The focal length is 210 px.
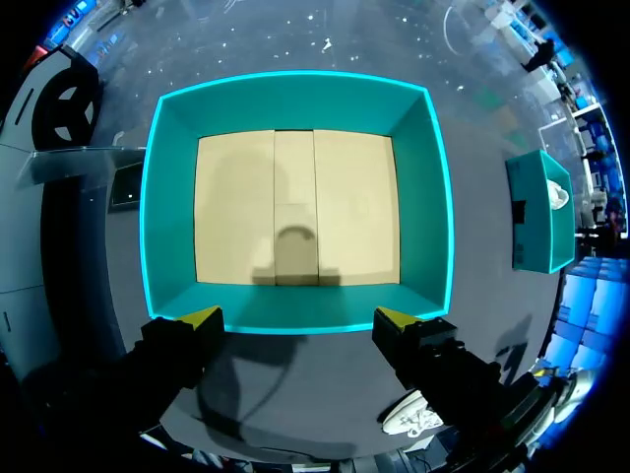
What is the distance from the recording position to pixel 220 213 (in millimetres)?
327

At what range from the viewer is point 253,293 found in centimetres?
29.3

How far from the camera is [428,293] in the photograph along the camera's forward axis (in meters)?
0.242

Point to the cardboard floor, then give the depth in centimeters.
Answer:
(296, 207), 33.0 centimeters

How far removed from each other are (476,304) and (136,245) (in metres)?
0.771

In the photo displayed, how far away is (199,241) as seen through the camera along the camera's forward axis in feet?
1.072

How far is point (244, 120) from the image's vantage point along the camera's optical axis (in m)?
0.291

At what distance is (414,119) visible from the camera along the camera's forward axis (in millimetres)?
242

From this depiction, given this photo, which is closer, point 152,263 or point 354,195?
point 152,263

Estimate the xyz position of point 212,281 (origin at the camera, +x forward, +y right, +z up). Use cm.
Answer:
(32.8, -16.2, -8.0)

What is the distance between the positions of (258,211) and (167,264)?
0.540 ft

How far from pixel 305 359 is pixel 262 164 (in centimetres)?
35.6

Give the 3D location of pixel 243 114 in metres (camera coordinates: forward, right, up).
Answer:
(0.275, -0.097, 0.186)

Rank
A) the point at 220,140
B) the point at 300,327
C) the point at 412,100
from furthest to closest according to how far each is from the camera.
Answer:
1. the point at 220,140
2. the point at 412,100
3. the point at 300,327

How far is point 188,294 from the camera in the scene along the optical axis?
0.887ft

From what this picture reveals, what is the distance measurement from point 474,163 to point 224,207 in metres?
0.544

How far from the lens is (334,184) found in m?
0.332

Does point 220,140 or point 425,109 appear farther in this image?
point 220,140
